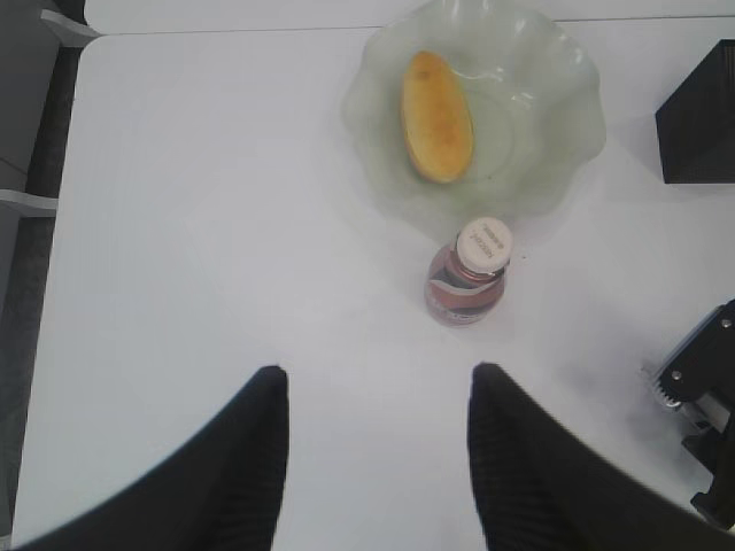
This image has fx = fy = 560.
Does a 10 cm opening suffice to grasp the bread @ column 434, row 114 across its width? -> yep
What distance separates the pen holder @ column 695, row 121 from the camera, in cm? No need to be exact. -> 46 cm
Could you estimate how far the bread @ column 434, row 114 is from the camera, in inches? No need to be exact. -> 18 in
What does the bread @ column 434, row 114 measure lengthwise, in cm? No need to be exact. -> 12 cm
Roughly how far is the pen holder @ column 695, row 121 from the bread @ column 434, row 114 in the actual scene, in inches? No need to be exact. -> 8 in
